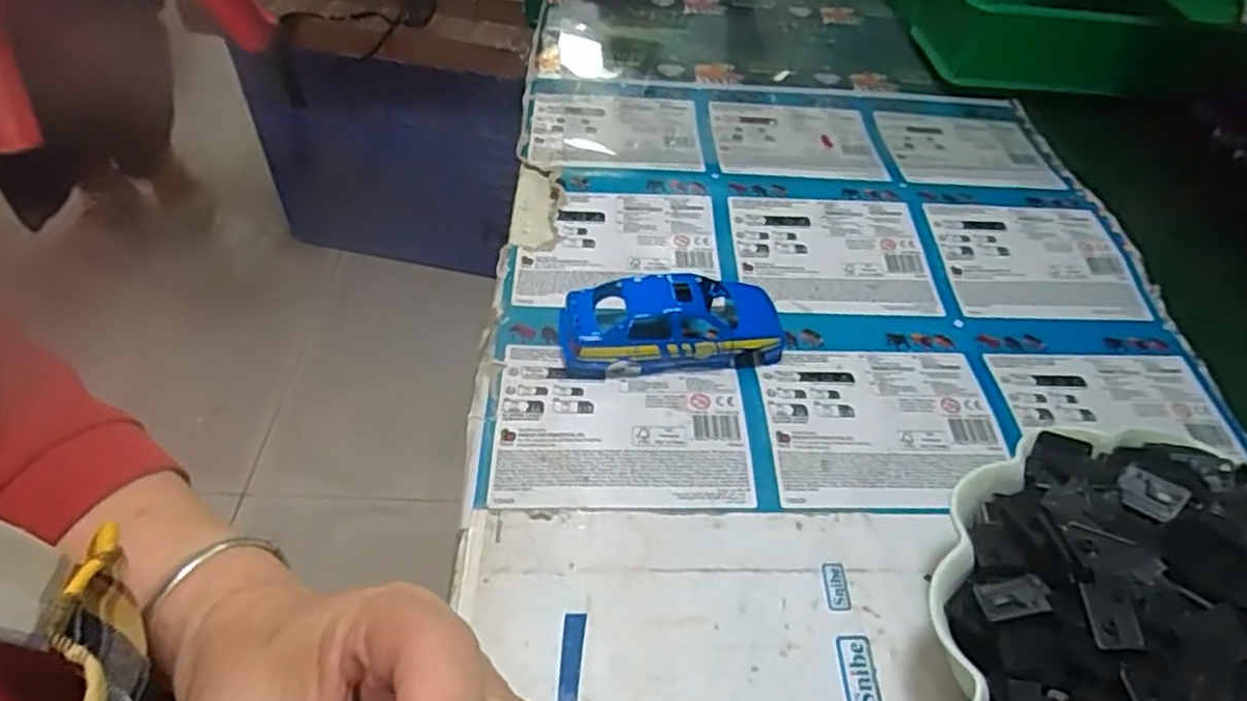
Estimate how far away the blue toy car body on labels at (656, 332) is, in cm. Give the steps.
Opposite edges: (557, 331), (778, 315)
True size ≈ 13.0 cm
Apparent size = √((778 − 557)² + (331 − 315)²) = 222 px
Focal length ≈ 750 px
Depth = focal length × true size / apparent size = 750 × 13.0 / 222 = 43.9 cm
